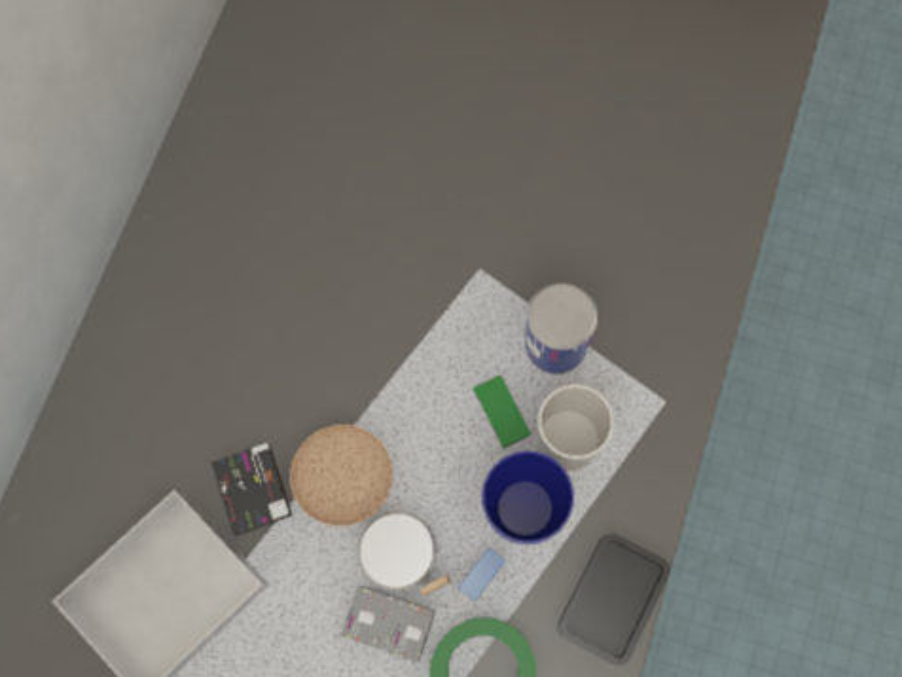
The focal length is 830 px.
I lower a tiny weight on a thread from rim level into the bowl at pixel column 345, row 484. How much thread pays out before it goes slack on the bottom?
Approx. 3.2cm
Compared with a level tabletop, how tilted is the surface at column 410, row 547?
Approx. 0°
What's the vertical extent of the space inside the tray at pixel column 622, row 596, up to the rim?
Approx. 1.4cm
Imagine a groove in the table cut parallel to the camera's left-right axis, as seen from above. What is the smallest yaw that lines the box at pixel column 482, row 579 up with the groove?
Approx. 52°
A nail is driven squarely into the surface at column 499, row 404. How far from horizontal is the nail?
Approx. 90°
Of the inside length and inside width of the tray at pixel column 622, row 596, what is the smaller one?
Approx. 6.8cm
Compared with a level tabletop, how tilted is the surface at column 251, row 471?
Approx. 0°
